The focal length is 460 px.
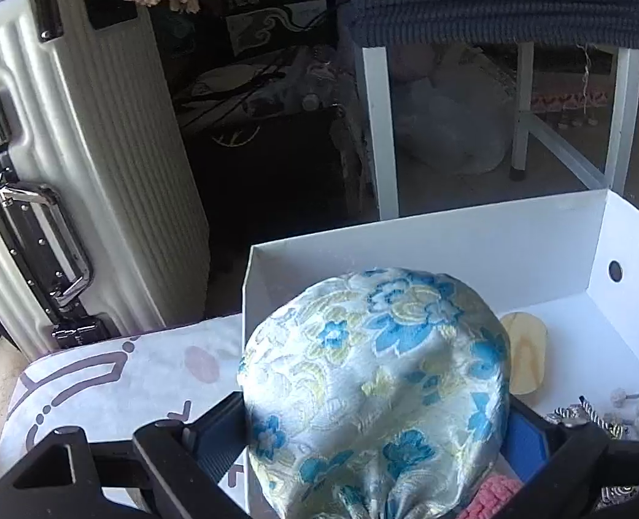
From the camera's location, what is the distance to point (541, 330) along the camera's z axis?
1.076ft

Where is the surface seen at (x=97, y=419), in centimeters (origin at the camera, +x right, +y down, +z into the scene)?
(-18.8, 12.7, 33.2)

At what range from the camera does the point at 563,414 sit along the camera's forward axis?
262 mm

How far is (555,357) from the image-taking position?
0.994ft

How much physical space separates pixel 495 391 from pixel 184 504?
7.7cm

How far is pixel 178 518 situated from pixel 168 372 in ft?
1.038

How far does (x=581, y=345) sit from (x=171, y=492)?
1.047ft

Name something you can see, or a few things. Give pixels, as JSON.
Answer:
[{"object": "blue floral fabric pouch", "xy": [374, 379]}, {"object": "white patterned cloth", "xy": [127, 373]}, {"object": "white cardboard box", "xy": [422, 243]}, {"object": "white ribbed suitcase", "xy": [47, 152]}]

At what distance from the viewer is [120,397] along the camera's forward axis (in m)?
0.346

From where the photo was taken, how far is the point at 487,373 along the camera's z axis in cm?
10.6

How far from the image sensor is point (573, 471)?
0.068m

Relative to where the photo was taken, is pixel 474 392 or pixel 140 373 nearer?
pixel 474 392

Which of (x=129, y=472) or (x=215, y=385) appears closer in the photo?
(x=129, y=472)

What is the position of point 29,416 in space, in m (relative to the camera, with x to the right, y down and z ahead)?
(-0.272, 0.137, 0.344)

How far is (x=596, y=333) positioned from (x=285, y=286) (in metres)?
0.246

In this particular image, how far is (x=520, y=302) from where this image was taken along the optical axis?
37.1 centimetres

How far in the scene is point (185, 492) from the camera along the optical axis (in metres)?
0.070
